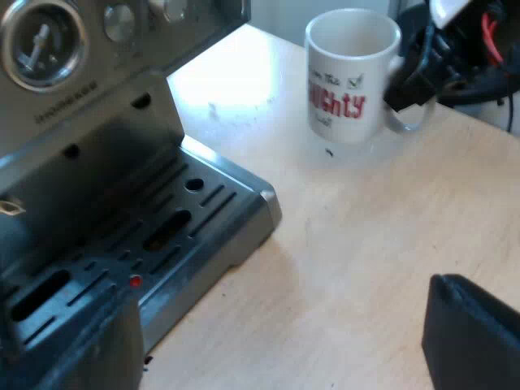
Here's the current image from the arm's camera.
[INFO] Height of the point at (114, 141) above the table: 4 inches
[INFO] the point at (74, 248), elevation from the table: 2 inches
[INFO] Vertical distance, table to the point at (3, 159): 10 inches
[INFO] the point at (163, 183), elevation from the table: 2 inches
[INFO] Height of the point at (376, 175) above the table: 0 inches
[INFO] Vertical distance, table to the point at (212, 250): 2 inches
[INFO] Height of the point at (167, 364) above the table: 0 inches
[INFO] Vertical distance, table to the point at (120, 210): 2 inches
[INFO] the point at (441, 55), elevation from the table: 8 inches
